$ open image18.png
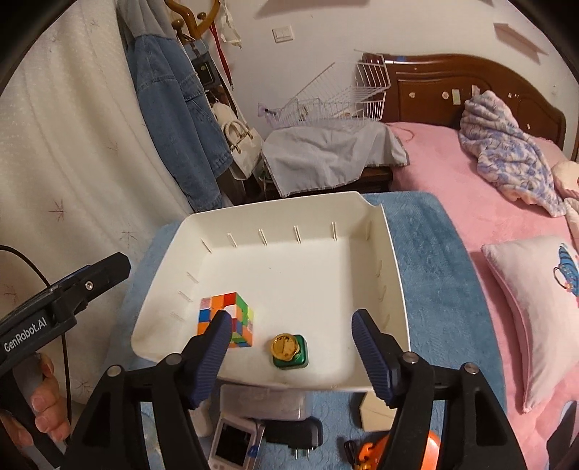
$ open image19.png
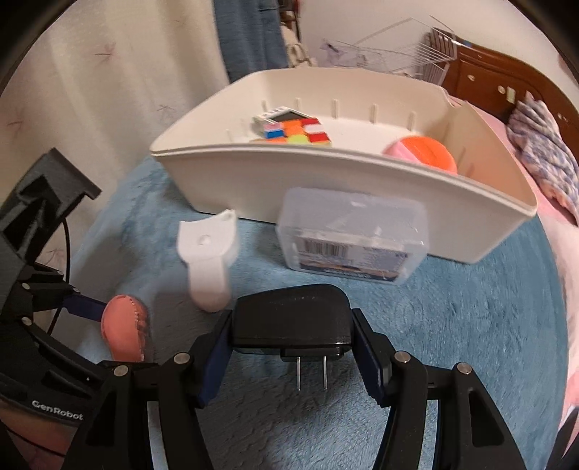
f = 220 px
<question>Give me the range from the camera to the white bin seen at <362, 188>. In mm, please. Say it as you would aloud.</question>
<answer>one hundred twenty-three millimetres</answer>
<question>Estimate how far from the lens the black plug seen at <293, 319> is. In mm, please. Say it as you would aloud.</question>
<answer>ninety-nine millimetres</answer>
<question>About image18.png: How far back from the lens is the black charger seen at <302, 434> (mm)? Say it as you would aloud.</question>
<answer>one hundred seventy-three millimetres</answer>
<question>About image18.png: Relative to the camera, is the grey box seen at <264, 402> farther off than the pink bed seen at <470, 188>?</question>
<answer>no</answer>
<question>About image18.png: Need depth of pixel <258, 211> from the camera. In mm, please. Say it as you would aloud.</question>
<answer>three hundred twenty-nine millimetres</answer>
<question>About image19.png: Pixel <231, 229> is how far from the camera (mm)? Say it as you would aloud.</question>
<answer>one hundred seventy-two millimetres</answer>
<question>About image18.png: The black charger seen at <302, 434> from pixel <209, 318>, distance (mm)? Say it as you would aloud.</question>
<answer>one hundred seventy-one millimetres</answer>
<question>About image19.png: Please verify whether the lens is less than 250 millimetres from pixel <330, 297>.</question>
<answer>yes</answer>
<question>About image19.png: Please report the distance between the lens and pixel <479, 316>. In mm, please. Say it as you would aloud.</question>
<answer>one hundred twenty-six millimetres</answer>
